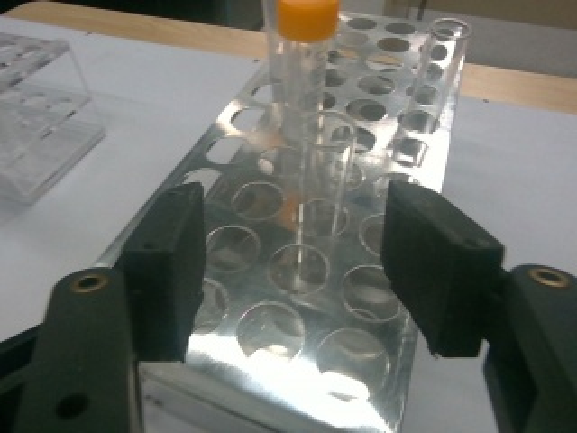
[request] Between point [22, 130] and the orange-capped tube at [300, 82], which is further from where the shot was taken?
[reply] point [22, 130]
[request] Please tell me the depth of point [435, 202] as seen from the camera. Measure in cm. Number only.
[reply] 8.8
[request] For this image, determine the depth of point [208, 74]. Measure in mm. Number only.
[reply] 351
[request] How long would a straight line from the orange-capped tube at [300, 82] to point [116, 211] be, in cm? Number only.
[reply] 15.4
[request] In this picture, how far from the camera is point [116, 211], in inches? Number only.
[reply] 9.5
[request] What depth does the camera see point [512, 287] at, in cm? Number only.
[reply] 7.0
